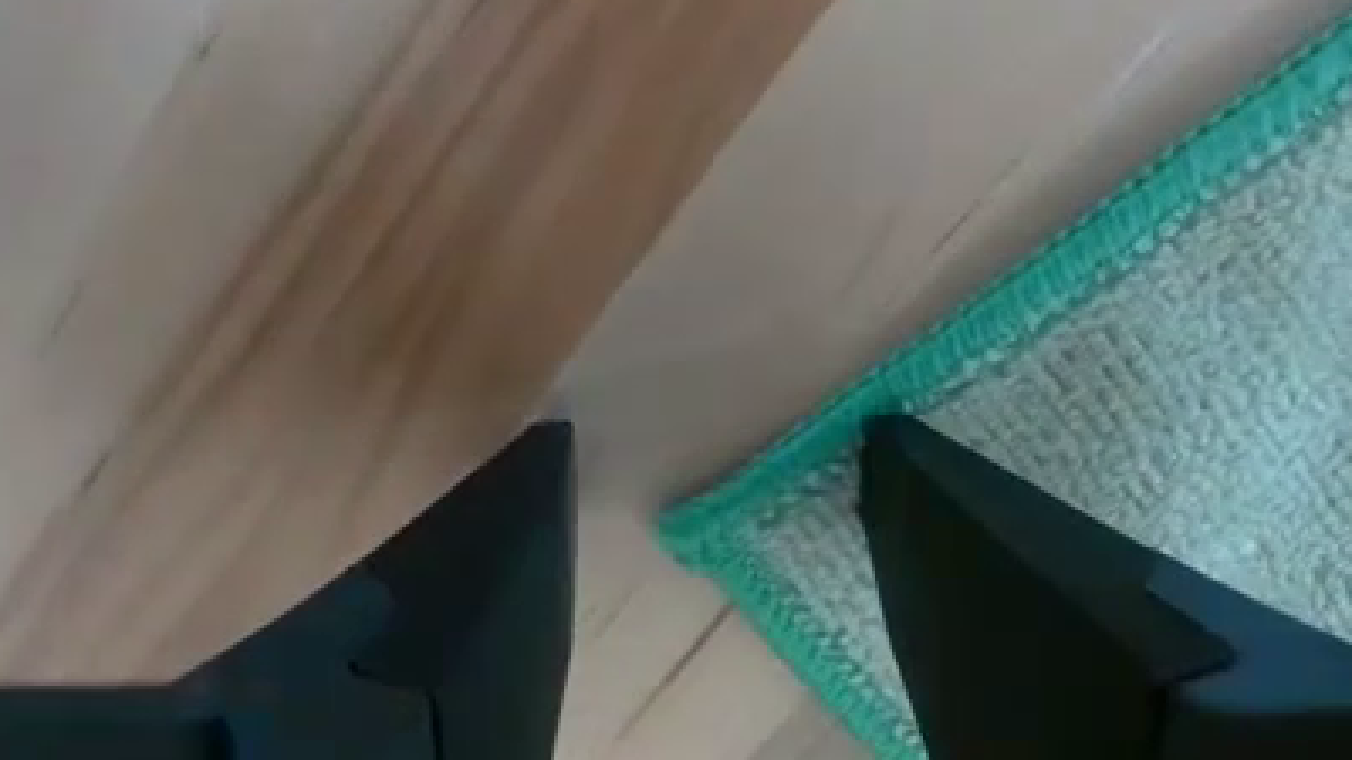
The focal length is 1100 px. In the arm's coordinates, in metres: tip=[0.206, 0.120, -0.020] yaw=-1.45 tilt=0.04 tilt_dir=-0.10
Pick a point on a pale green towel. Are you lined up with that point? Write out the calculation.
Pale green towel: pixel (1330, 366)
Going straight down, the gripper lands at: (717, 469)
Offset right in the picture ≈ 0.055 m
Offset up in the picture ≈ 0.013 m
Picture right, in the arm's axes = (cos(yaw), sin(yaw)) = (cos(-1.45), sin(-1.45)) = (0.121, -0.993)
Picture up, in the arm's axes = (-sin(yaw), cos(yaw)) = (0.993, 0.121)
Move = offset right · picture right + offset up · picture up = 0.055 · (0.121, -0.993) + 0.013 · (0.993, 0.121) = (0.020, -0.053) m
New position = tip + move = (0.206, 0.120) + (0.020, -0.053) = (0.226, 0.067) m
Distance to move = √(0.020² + (-0.053)²) = 0.057 m
Lined up (within 0.02 m)? 0.057 ≥ 0.02, so no
